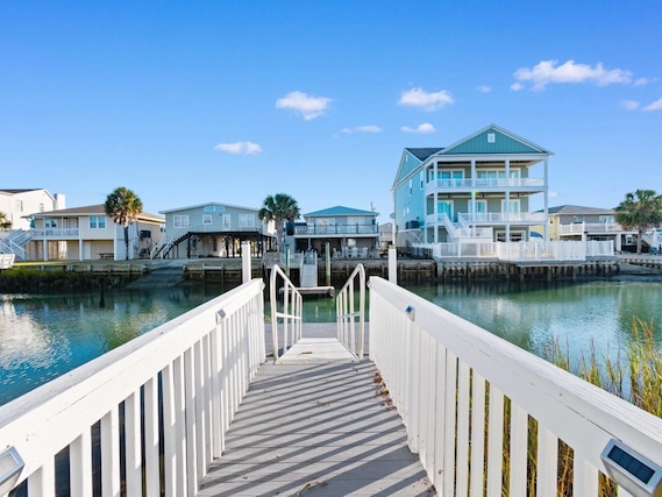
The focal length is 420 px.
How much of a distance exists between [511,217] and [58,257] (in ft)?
129

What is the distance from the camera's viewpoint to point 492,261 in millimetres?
26928

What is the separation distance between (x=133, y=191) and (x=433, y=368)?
3496cm

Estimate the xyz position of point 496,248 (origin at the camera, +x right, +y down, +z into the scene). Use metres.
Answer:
(10.49, 0.00, 26.73)

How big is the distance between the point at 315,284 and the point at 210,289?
6.97 meters

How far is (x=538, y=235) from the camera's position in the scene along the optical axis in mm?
38275

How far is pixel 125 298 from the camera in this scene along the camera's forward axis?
75.0 feet

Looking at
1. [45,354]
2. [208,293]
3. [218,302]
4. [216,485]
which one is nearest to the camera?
[216,485]

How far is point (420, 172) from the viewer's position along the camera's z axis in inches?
1334

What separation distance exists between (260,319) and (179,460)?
2881 millimetres

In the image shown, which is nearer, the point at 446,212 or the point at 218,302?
the point at 218,302

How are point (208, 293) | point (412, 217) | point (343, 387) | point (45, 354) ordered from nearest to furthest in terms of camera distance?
1. point (343, 387)
2. point (45, 354)
3. point (208, 293)
4. point (412, 217)

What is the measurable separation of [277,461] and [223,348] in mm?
906

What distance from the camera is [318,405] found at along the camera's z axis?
3.75 meters

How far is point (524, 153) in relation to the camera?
103 feet

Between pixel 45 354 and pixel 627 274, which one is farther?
pixel 627 274

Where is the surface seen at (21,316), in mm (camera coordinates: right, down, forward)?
(-13647, 2975, 18037)

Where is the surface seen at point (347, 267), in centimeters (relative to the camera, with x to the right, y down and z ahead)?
(113, 130, 2910)

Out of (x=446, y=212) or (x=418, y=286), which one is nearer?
(x=418, y=286)

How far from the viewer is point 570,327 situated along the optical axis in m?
14.5

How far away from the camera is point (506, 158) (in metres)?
31.1

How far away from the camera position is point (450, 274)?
27667mm

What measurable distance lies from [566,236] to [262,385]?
46.9 m
